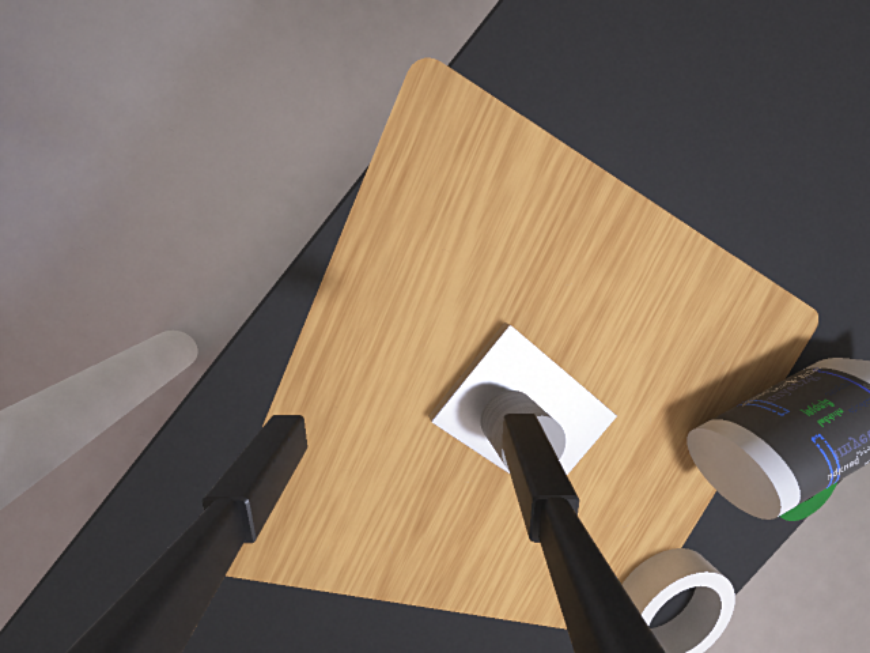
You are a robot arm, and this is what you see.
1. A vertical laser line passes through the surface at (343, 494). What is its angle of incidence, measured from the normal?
0°
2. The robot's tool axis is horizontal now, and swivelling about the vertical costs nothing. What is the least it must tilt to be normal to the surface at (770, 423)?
14°
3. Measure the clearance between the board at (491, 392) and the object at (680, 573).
13.5 cm
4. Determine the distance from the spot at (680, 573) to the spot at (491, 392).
23.9 cm
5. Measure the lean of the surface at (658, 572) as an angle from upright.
0°
